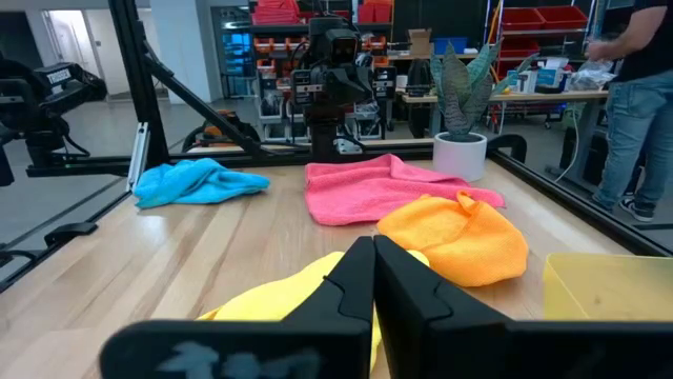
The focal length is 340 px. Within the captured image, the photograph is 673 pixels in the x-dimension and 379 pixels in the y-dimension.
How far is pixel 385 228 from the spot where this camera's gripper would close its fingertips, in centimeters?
32.9

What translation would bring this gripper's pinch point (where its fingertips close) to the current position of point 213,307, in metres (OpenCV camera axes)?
(-0.134, 0.097, 0.227)

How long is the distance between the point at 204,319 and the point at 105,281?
15.9 centimetres

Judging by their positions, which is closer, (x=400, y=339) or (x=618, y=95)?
(x=400, y=339)

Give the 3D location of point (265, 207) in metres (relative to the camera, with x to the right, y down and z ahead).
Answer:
(-0.117, 0.027, 0.545)

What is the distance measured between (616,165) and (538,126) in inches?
84.90

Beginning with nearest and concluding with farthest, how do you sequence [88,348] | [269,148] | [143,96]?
[88,348] < [143,96] < [269,148]

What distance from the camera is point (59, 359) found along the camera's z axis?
285 mm

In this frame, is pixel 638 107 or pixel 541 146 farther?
pixel 541 146

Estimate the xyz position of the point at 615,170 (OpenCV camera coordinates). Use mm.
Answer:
(1526, -116, 1866)

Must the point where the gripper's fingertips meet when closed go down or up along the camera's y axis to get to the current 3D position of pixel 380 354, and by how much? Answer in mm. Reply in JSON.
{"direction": "down", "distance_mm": 115}

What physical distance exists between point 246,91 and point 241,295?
506.9 cm

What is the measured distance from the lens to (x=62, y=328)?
1.037 ft

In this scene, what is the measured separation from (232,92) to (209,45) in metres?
0.674

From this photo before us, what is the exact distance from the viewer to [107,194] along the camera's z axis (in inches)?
24.65

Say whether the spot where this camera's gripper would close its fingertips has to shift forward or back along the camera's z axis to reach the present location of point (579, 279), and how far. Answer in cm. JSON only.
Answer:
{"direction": "forward", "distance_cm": 17.3}

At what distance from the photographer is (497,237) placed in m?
0.351

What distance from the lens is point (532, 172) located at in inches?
23.65

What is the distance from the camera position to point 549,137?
3.414m

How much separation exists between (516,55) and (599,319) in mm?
4357

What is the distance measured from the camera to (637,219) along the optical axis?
2005 millimetres

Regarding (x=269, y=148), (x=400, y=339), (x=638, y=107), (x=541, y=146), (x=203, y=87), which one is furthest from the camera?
(x=203, y=87)

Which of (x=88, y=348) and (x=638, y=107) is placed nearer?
(x=88, y=348)

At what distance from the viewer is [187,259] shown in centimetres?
41.6

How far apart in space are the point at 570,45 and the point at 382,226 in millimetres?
4572

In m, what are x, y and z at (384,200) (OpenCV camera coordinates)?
(0.071, 0.015, 0.534)

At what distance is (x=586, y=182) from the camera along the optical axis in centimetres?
249.8
